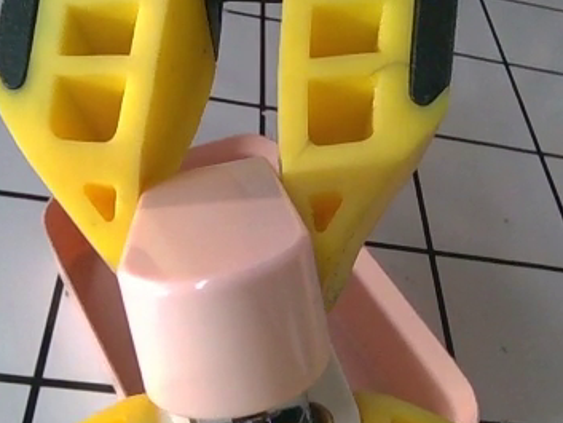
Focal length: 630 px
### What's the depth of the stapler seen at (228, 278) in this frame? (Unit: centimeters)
6.9 cm

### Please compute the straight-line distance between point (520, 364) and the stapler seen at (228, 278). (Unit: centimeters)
30.7 cm

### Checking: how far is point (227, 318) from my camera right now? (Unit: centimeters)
7.0 cm

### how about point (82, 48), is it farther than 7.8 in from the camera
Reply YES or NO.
NO

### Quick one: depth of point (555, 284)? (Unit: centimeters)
37.9 cm

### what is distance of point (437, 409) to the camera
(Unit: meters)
0.280 m

